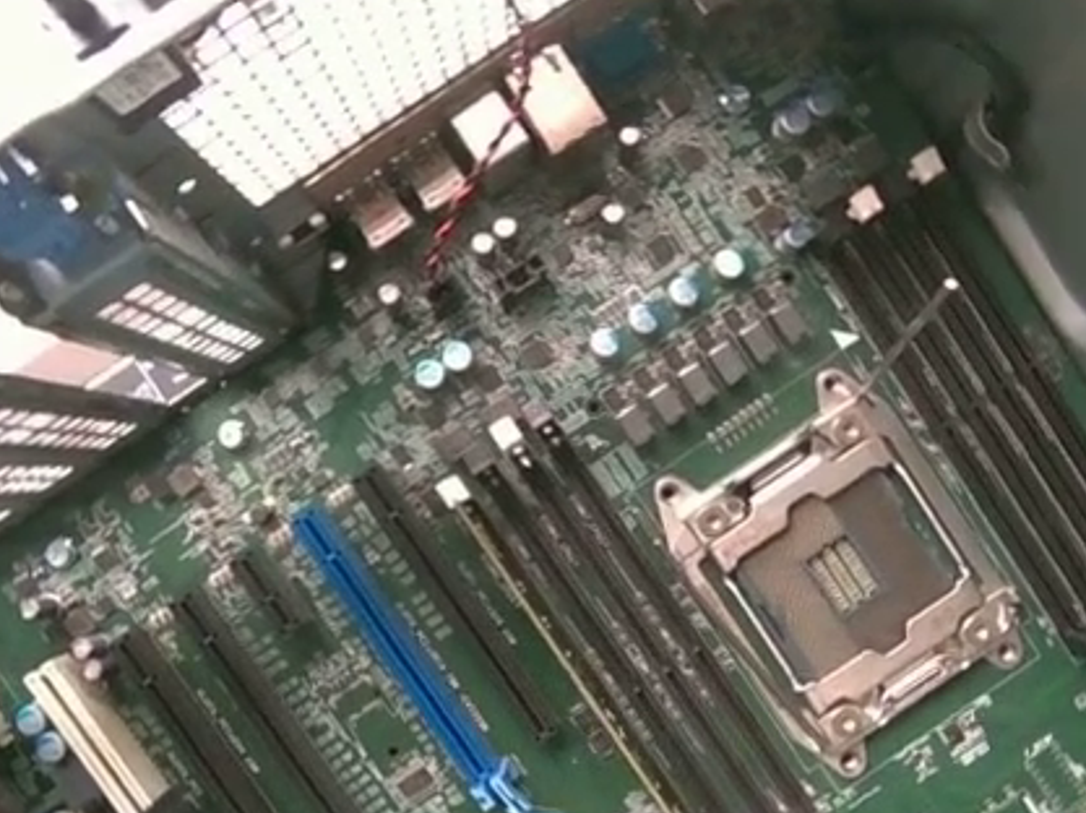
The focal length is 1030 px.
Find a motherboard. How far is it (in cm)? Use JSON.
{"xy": [720, 501], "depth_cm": 29.3}
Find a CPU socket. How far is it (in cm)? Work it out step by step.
Position in the image: (834, 556)
Endpoints: (763, 455), (926, 691)
Size in pixels = √((926 − 763)² + (691 − 455)²) = 287 px
Real size ≈ 8.3 cm
Depth = focal length × real size / size in pixels = 1030 × 8.3 / 287 = 29.8 cm
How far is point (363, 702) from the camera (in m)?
0.295
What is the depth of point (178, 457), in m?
0.290
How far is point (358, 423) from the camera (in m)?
0.292
